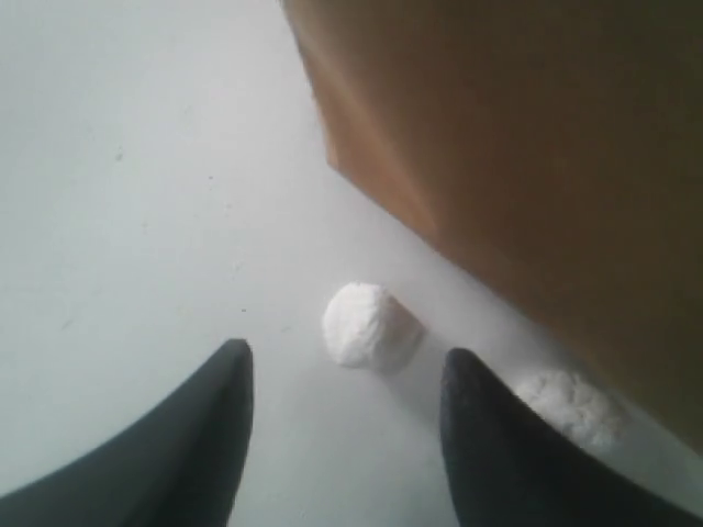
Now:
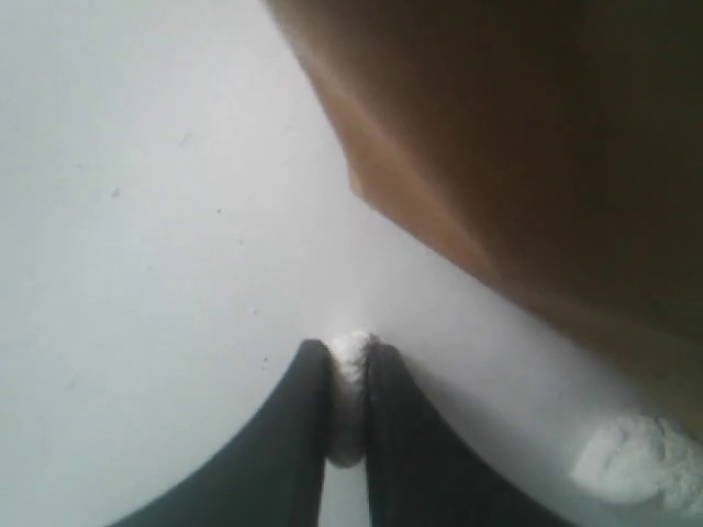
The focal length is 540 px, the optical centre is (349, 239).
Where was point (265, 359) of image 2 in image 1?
[244, 310]
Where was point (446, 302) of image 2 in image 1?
[403, 267]
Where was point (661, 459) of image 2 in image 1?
[570, 401]
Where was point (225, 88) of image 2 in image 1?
[224, 74]
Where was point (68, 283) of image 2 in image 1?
[70, 235]
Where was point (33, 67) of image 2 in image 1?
[52, 43]
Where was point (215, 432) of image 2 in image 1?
[195, 372]
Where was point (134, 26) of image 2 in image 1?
[147, 15]
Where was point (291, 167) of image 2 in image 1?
[278, 145]
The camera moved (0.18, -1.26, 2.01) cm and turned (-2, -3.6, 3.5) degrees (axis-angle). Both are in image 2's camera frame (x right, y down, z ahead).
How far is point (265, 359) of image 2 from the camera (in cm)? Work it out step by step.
Match in image 1: (244, 310)
Lens distortion: small
Without the rotation = (244, 310) rotated by (2, 3.6, -3.5) degrees = (283, 295)
Parallax in y = 295 - 359 = -64 px
Pixels from centre = 295 - 239 = 56 px
Depth = (focal length · move down - pixels from centre · move ahead) / parallax = (540 · (-1.26) - 56 · 2.01) / (-64) = (-680.4 - 112.56) / (-64) = -792.96 / (-64) = 12.4 cm
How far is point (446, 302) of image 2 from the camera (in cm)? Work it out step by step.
Match in image 1: (403, 267)
Lens distortion: small
Without the rotation = (403, 267) rotated by (2, 3.6, -3.5) degrees = (438, 244)
Parallax in y = 244 - 302 = -58 px
Pixels from centre = 244 - 239 = 5 px
Depth = (focal length · move down - pixels from centre · move ahead) / parallax = (540 · (-1.26) - 5 · 2.01) / (-58) = (-680.4 - 10.05) / (-58) = -690.45 / (-58) = 11.9 cm
